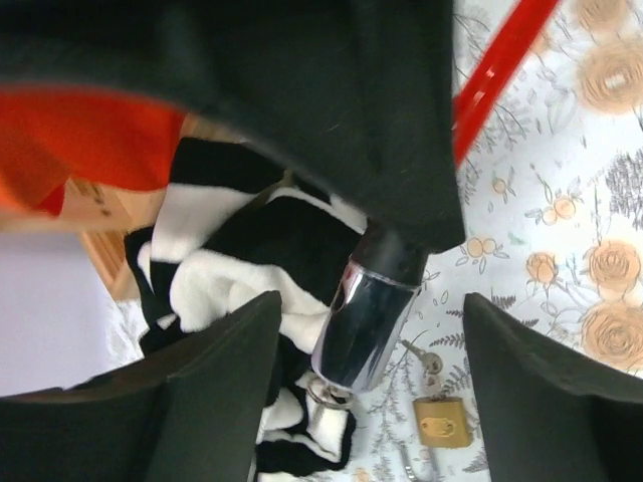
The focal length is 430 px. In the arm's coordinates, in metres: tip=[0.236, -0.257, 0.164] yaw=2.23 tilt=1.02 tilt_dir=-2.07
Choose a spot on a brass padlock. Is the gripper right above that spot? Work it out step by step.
Brass padlock: at (440, 412)
Going straight down, the gripper lands at: (372, 299)
Error right in the picture ≈ -0.042 m (as if seen from straight overhead; perspective puts the point's pixel right of the landing spot)
Error up in the picture ≈ -0.092 m
Picture right, in the arm's axes = (cos(yaw), sin(yaw)) = (cos(2.23), sin(2.23)) = (-0.612, 0.790)
Picture up, in the arm's axes = (-sin(yaw), cos(yaw)) = (-0.790, -0.612)
Move = error right * picture right + error up * picture up = -0.042 * (-0.612, 0.790) + (-0.092) * (-0.790, -0.612) = (0.098, 0.023) m
Target = tip + move = (0.236, -0.257) + (0.098, 0.023) = (0.334, -0.234) m
Distance to move = sqrt(0.098^2 + 0.023^2) = 0.101 m
Lined up (within 0.02 m)? 0.101 >= 0.02, so no
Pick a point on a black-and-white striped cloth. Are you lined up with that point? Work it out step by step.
Black-and-white striped cloth: at (221, 253)
Going straight down, the gripper lands at: (372, 299)
Error right in the picture ≈ -0.152 m
Error up in the picture ≈ 0.016 m
Picture right, in the arm's axes = (cos(yaw), sin(yaw)) = (cos(2.23), sin(2.23)) = (-0.612, 0.790)
Picture up, in the arm's axes = (-sin(yaw), cos(yaw)) = (-0.790, -0.612)
Move = error right * picture right + error up * picture up = -0.152 * (-0.612, 0.790) + 0.016 * (-0.790, -0.612) = (0.080, -0.130) m
Target = tip + move = (0.236, -0.257) + (0.080, -0.130) = (0.316, -0.387) m
Distance to move = sqrt(0.080^2 + (-0.130)^2) = 0.153 m
Lined up (within 0.02 m)? 0.153 >= 0.02, so no
